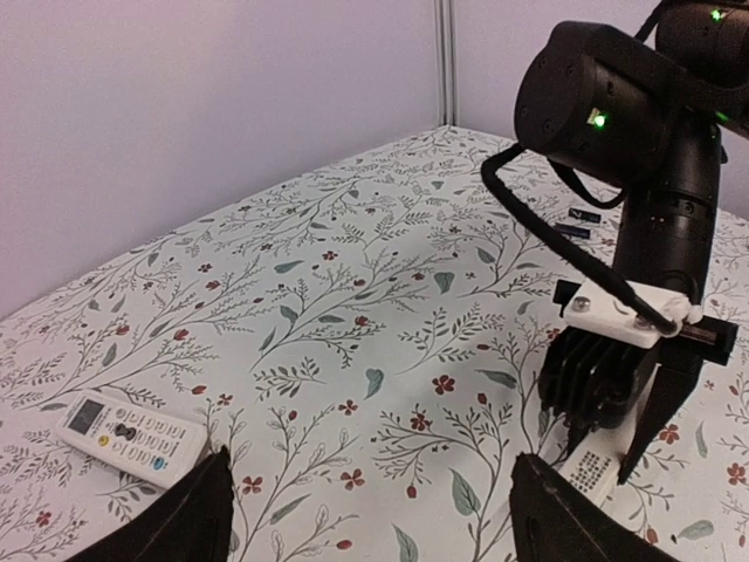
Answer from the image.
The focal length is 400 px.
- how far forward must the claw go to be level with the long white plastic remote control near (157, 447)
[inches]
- roughly 3.2 in
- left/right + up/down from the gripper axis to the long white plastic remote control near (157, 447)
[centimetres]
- left by 13.6 cm, then down by 10.3 cm
